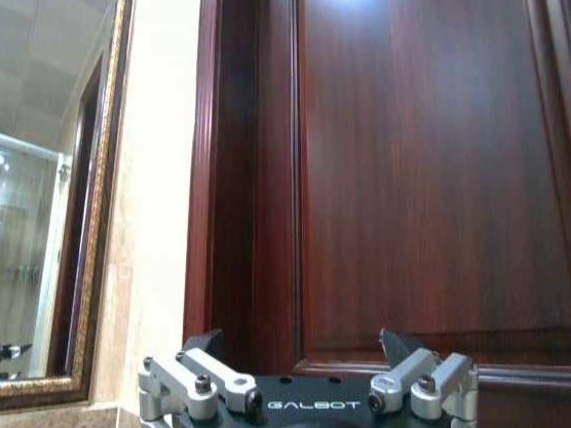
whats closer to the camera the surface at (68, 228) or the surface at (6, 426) surface at (6, 426)
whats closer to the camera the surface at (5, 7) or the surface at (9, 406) surface at (9, 406)
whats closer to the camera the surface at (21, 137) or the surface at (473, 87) surface at (473, 87)
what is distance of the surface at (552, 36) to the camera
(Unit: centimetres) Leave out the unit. 38.2
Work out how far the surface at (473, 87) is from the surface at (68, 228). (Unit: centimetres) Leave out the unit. 203.6
